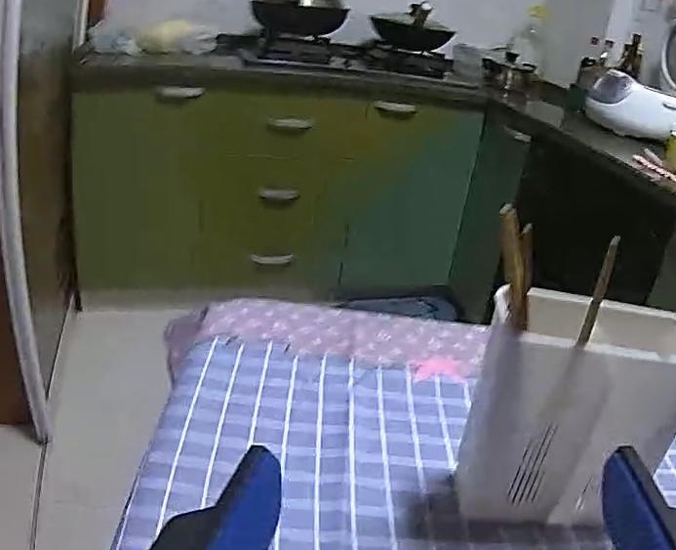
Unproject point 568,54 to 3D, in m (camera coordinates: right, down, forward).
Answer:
(0.868, -0.879, 2.114)

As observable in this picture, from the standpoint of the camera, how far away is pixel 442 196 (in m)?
1.97

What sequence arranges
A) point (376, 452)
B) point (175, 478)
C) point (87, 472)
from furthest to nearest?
point (87, 472)
point (376, 452)
point (175, 478)

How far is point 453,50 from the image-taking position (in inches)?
89.60

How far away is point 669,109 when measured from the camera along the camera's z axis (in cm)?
149.5

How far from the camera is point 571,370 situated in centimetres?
32.6

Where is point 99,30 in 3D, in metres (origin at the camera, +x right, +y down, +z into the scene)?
(-0.767, -0.757, 1.671)

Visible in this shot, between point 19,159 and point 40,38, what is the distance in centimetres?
30.2

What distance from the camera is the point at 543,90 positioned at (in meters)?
2.12

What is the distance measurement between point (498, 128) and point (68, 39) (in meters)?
1.33

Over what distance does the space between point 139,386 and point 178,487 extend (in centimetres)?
128.4

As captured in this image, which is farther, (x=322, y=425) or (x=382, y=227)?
(x=382, y=227)

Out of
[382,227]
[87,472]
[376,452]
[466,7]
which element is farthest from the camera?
[466,7]

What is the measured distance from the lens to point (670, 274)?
1108 millimetres

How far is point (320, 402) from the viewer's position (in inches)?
19.66

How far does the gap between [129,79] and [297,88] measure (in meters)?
0.49

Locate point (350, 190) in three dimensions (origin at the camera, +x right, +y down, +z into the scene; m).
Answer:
(0.037, -0.263, 1.880)

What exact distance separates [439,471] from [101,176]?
1.52 meters

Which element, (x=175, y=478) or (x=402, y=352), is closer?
(x=175, y=478)

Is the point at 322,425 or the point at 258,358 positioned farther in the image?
the point at 258,358

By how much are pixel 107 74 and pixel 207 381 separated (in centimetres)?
133.4

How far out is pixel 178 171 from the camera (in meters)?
1.72

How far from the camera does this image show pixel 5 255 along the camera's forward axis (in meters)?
1.11
